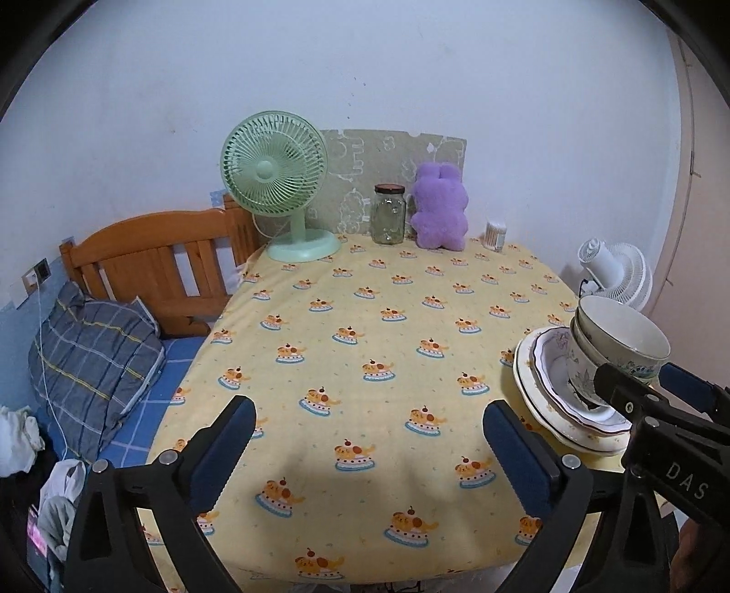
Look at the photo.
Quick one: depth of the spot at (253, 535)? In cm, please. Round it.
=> approximately 17 cm
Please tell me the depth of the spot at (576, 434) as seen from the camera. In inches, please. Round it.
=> approximately 8 in
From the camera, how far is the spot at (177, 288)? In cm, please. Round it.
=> approximately 77 cm
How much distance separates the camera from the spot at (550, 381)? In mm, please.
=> approximately 275 mm
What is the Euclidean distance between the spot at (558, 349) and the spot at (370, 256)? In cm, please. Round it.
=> approximately 42 cm
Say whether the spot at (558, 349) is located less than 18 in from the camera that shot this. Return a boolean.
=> true
